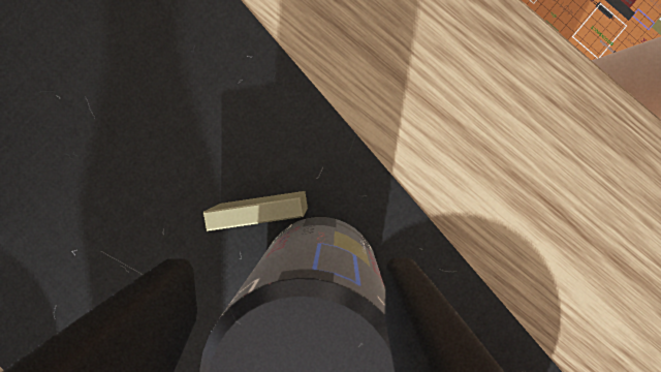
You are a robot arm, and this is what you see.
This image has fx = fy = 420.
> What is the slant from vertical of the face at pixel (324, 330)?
90 deg
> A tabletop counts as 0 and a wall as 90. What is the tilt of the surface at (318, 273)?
90 deg
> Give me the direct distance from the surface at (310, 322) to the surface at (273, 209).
9.5cm
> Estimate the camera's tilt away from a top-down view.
6 deg
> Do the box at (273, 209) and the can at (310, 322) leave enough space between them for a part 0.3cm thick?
Yes
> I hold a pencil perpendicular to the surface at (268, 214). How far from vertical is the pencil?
1 deg
